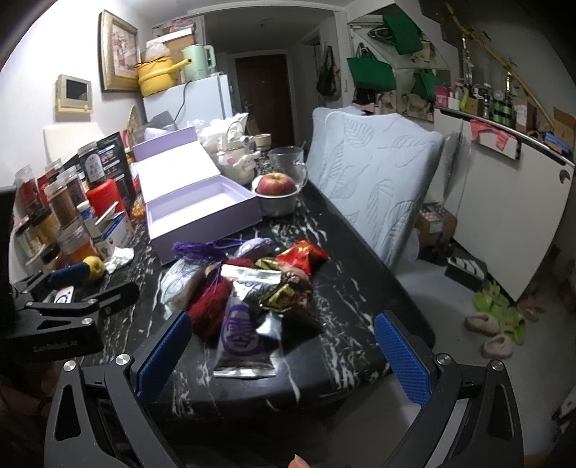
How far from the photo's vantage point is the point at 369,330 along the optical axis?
0.237m

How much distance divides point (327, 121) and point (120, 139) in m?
0.665

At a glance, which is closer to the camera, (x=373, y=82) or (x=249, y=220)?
(x=249, y=220)

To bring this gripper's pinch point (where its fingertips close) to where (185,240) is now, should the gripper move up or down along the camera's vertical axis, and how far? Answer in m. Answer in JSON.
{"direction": "up", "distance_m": 0.046}

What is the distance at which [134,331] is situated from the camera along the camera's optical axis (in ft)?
0.837

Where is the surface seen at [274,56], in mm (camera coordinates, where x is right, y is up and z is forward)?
(-155, 3352, 2873)

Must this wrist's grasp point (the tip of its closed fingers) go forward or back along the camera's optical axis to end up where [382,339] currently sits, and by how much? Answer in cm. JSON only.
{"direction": "back", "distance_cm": 3.1}

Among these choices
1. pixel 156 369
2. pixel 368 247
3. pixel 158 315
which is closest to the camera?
pixel 156 369

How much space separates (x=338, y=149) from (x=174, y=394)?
2.339 feet

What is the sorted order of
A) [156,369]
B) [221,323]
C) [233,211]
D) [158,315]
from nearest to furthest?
[156,369] < [221,323] < [158,315] < [233,211]

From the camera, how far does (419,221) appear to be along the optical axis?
4.488 ft

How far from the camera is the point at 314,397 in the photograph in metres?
0.184

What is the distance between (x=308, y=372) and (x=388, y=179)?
45.1 centimetres

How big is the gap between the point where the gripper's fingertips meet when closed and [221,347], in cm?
12.3

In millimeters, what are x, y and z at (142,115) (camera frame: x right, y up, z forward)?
(-897, 827, 1016)

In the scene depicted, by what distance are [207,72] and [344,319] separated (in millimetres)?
1395

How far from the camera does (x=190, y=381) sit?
0.657 feet

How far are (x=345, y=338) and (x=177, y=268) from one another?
0.220 meters

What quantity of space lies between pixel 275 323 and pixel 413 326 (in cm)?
17.5

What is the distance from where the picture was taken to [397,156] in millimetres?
440

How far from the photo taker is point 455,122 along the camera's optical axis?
1.015m

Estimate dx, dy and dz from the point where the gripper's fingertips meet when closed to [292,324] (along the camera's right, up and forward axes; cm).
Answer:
(1.0, -6.0, 12.9)

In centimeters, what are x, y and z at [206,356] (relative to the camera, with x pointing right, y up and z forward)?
(-9.2, -13.2, 22.8)

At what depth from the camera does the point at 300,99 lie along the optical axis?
3.240m

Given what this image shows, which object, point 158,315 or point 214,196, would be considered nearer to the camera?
point 158,315

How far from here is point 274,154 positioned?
19.48 inches

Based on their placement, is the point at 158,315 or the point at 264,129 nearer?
the point at 158,315
